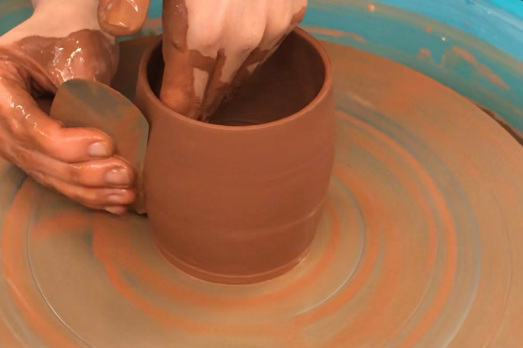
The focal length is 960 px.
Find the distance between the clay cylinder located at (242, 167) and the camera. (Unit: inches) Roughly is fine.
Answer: Looks like 18 inches.
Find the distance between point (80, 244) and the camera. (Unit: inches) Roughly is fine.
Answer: Looks like 20 inches.
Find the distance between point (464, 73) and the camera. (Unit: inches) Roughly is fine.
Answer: Looks like 26 inches.
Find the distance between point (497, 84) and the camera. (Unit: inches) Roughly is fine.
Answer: Looks like 25 inches.
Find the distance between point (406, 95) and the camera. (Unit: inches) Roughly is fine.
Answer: Looks like 23 inches.
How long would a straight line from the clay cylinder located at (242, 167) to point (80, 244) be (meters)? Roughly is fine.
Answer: Straight line: 0.11 meters.
